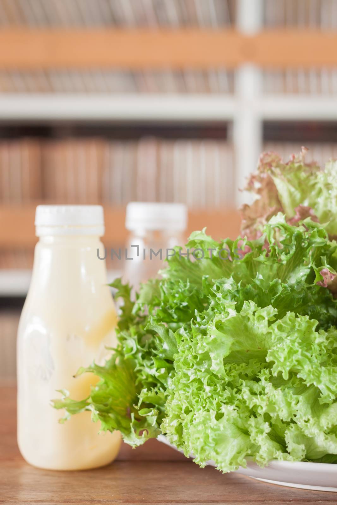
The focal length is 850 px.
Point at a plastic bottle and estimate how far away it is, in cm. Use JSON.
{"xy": [63, 339], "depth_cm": 49.1}
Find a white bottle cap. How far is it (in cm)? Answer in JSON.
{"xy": [69, 219], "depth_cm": 49.2}
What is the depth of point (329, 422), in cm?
42.3
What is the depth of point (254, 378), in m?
0.448
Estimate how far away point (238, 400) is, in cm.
43.6
